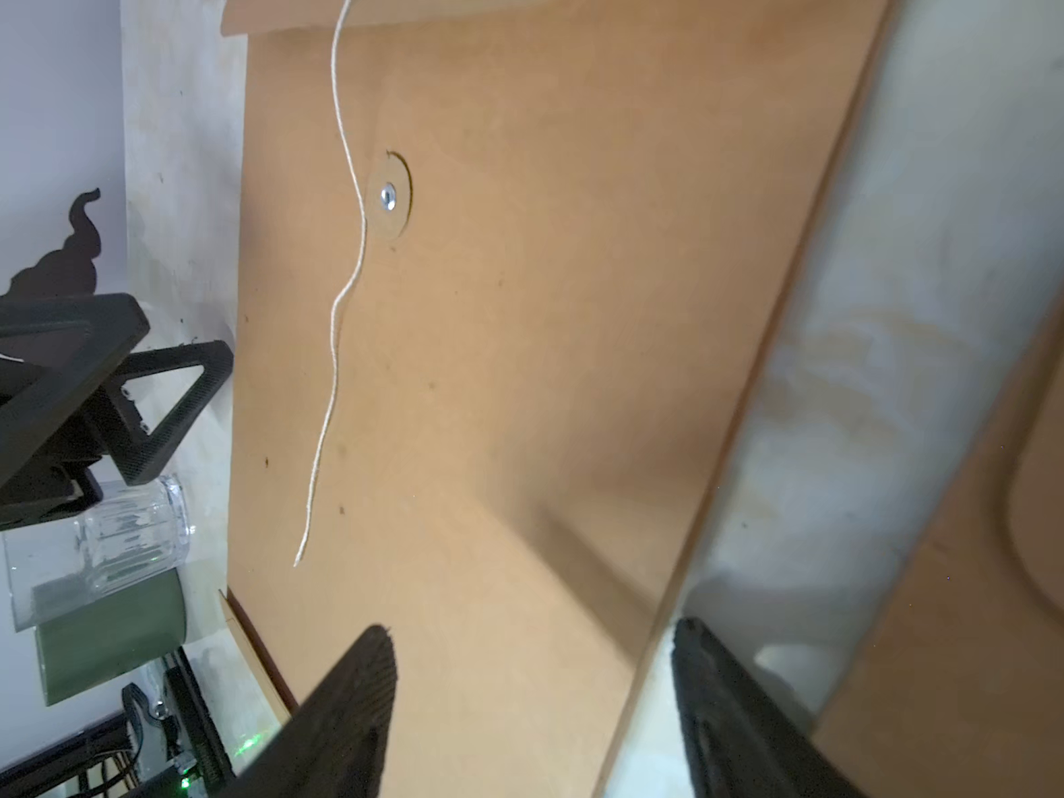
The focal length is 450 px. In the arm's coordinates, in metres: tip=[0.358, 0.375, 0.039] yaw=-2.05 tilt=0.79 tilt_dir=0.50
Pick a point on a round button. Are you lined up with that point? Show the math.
Round button: pixel (387, 197)
Going straight down, the gripper lands at: (579, 614)
Error right in the picture: about -0.071 m
Error up in the picture: about 0.104 m
Picture right, in the arm's axes = (cos(yaw), sin(yaw)) = (cos(-2.05), sin(-2.05)) = (-0.461, -0.887)
Picture up, in the arm's axes = (-sin(yaw), cos(yaw)) = (0.887, -0.461)
Move = error right * picture right + error up * picture up = -0.071 * (-0.461, -0.887) + 0.104 * (0.887, -0.461) = (0.125, 0.015) m
Goal = tip + move = (0.358, 0.375) + (0.125, 0.015) = (0.483, 0.390) m
Distance to move = sqrt(0.125^2 + 0.015^2) = 0.126 m
Lined up (within 0.02 m)? 0.126 >= 0.02, so no
